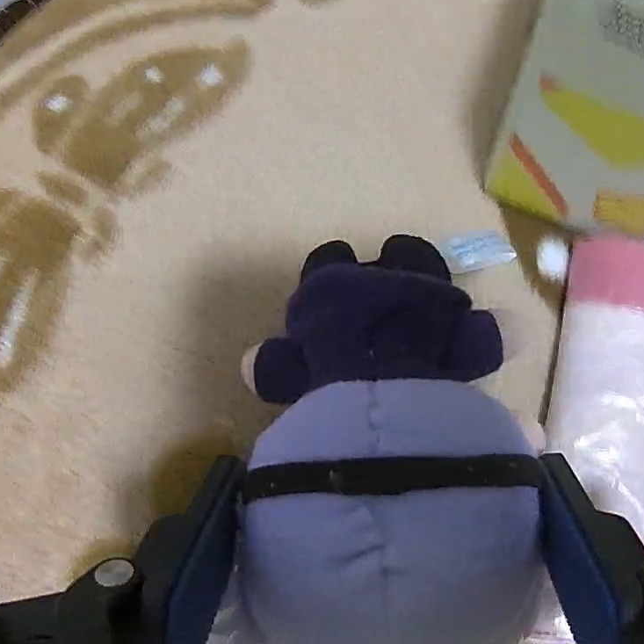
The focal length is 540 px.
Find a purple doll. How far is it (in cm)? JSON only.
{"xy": [387, 542], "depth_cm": 8.6}
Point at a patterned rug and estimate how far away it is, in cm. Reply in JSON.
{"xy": [63, 314], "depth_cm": 16.8}
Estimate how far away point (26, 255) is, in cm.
18.5
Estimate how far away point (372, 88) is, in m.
0.209
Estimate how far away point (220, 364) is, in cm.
16.8
